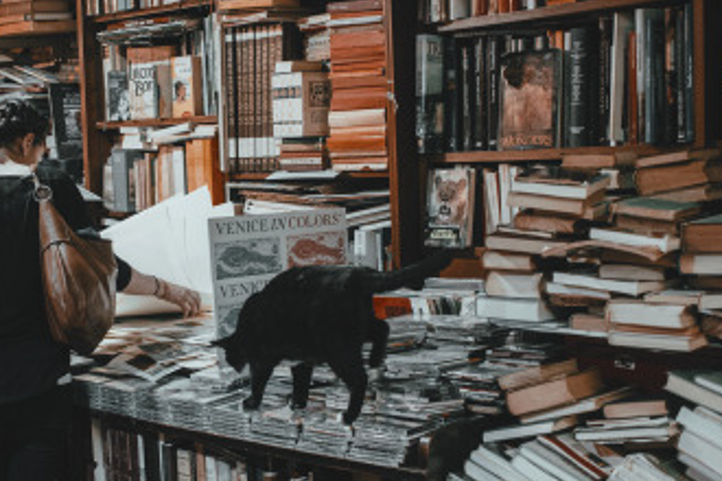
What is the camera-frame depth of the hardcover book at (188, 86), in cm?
375.0
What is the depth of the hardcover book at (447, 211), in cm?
302.0
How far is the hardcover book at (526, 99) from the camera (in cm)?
279.5
